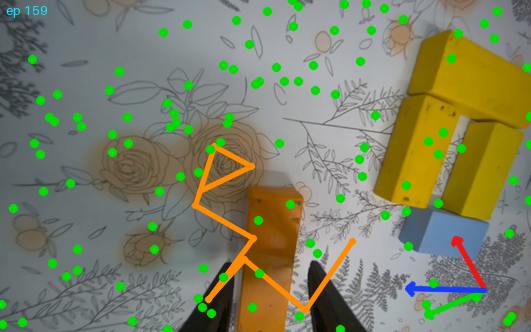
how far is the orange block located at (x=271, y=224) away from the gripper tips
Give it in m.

0.023 m, roughly.

